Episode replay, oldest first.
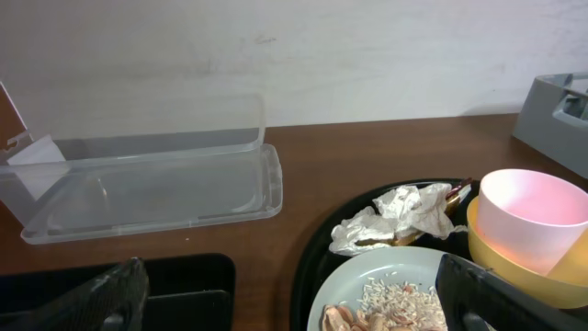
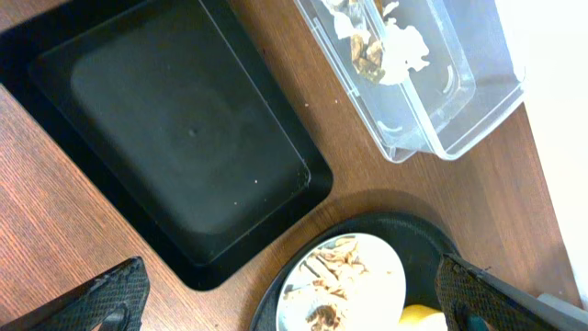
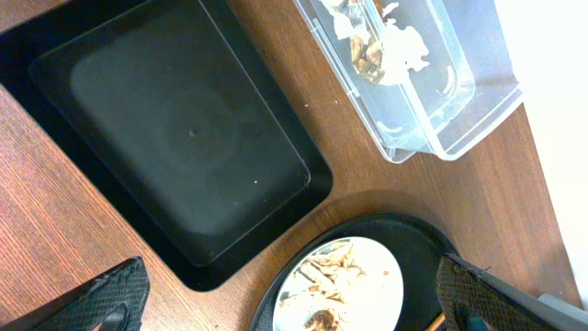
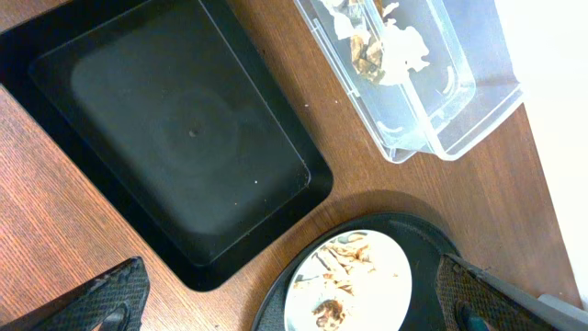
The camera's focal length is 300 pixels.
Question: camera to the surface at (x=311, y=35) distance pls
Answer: 34.4 centimeters

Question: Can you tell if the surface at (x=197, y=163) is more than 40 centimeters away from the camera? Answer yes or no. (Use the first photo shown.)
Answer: Yes

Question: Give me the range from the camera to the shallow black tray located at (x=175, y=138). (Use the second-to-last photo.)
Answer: 29.8 centimeters

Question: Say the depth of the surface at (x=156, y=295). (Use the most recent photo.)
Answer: 30.7 centimeters

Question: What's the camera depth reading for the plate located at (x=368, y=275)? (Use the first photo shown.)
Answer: 27.4 centimeters

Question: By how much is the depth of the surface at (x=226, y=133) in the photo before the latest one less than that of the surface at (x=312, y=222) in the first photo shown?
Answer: 4.8 centimeters

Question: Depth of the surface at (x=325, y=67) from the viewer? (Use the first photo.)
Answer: 57.7 centimeters

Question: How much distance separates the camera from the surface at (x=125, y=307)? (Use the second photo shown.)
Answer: 8.3 centimeters

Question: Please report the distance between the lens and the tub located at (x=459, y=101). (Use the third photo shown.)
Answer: 43.2 centimeters

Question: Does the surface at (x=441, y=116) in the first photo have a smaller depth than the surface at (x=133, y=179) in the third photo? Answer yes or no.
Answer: No

